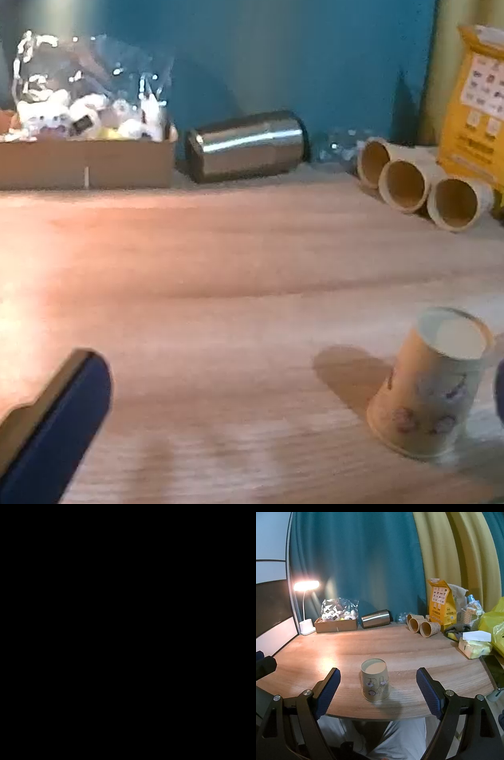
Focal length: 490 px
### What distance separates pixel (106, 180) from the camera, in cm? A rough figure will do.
58 centimeters from the camera.

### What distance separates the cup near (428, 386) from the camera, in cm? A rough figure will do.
27 centimeters from the camera.

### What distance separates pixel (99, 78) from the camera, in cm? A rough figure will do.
58 centimeters from the camera.

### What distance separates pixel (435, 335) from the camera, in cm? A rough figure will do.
27 centimeters from the camera.

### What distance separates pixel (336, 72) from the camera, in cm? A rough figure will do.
71 centimeters from the camera.

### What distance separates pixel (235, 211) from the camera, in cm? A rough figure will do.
58 centimeters from the camera.

